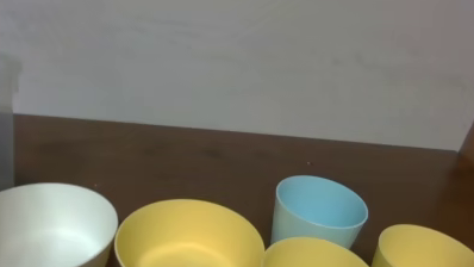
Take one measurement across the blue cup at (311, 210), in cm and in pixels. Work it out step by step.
True span ≈ 7.4 cm
Edges: (275, 208), (367, 214)
Span in the image = sqrt((367 - 275)^2 + (214 - 208)^2) = 92 px
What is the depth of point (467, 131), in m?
0.66
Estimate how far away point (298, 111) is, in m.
0.61
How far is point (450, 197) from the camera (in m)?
0.54
